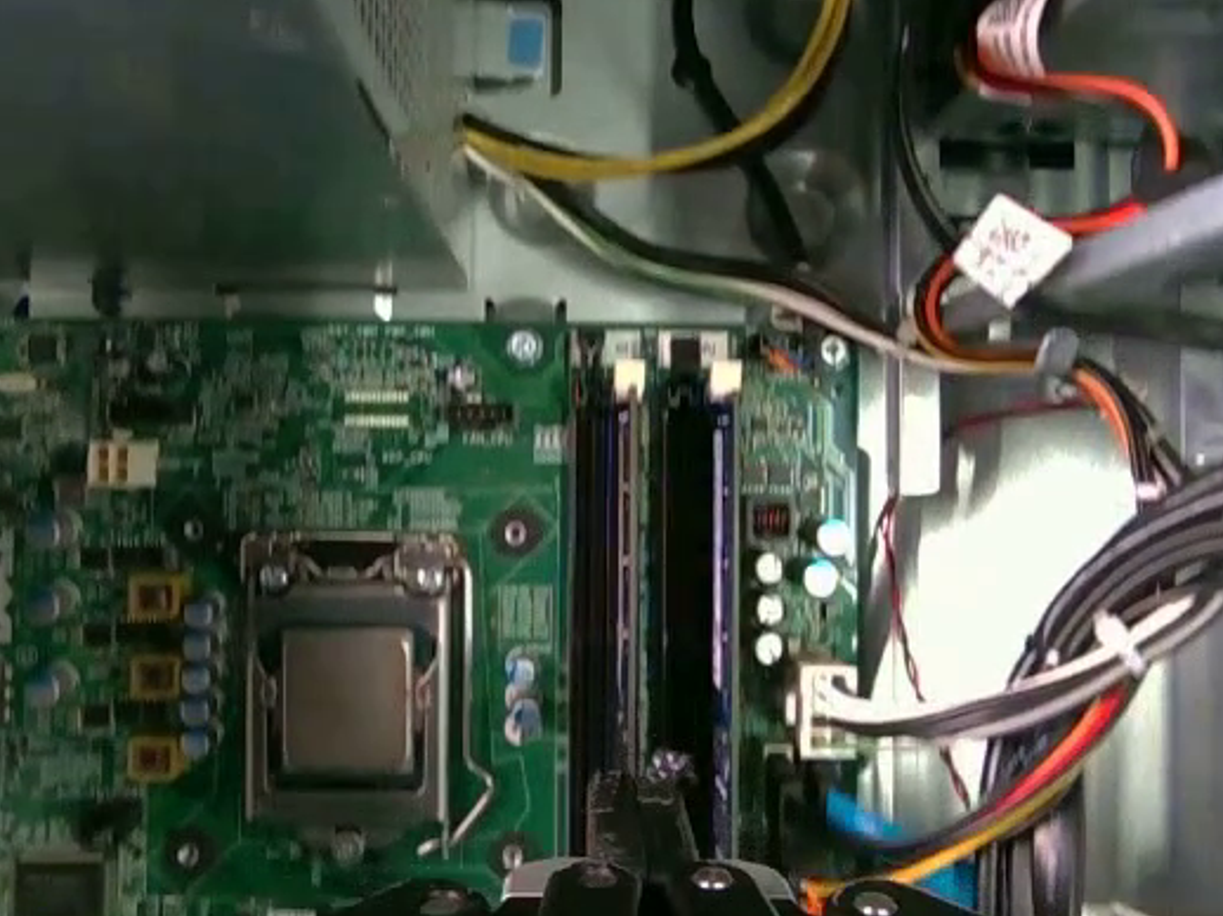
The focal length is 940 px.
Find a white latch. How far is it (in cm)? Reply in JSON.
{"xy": [721, 369], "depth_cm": 20.0}
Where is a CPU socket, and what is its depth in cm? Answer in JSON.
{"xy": [348, 695], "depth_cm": 21.1}
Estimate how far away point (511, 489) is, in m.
0.22
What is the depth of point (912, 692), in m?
0.23
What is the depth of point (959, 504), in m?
0.24
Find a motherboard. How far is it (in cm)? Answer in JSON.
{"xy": [64, 508], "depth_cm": 21.4}
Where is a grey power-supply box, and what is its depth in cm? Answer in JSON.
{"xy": [112, 105], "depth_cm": 11.2}
